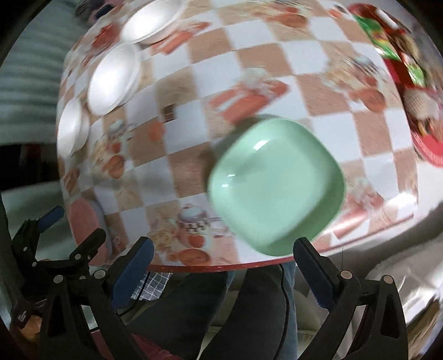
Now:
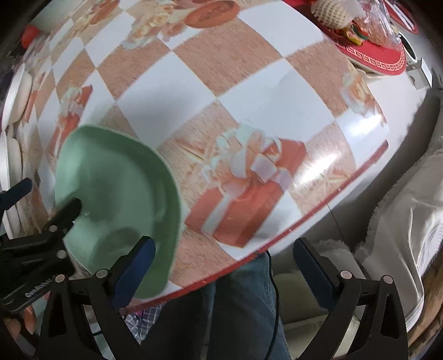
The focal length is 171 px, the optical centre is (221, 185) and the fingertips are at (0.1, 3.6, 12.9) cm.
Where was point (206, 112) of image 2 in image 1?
[354, 162]
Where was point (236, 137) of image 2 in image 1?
[362, 182]
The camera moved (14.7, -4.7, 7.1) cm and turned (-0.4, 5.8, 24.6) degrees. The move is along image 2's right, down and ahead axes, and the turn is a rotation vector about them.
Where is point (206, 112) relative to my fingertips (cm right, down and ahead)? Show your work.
Match in image 1: (354, 162)
Lens distortion: too large to triangulate
Depth by eye ≈ 12.2 cm
Right of the camera ≈ -1.2 cm
Down from the camera ≈ -5.6 cm
From the fingertips = (right, down, depth) - fingertips = (-1.2, -5.6, 12.2) - (0.1, 3.6, 12.9) = (-1.3, -9.2, -0.7) cm
Between the fingers? no
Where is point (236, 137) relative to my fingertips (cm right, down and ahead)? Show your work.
Match in image 1: (362, 182)
Lens distortion: too large to triangulate
Depth by eye ≈ 12.5 cm
Right of the camera = (x - centre x) × depth / focal length = (236 - 221) × 12.5 / 171 = 1.1 cm
Down from the camera = (y - centre y) × depth / focal length = (137 - 185) × 12.5 / 171 = -3.5 cm
From the fingertips = (right, down, depth) - fingertips = (1.1, -3.5, 12.5) - (0.1, 3.6, 12.9) = (1.0, -7.1, -0.4) cm
Between the fingers? no
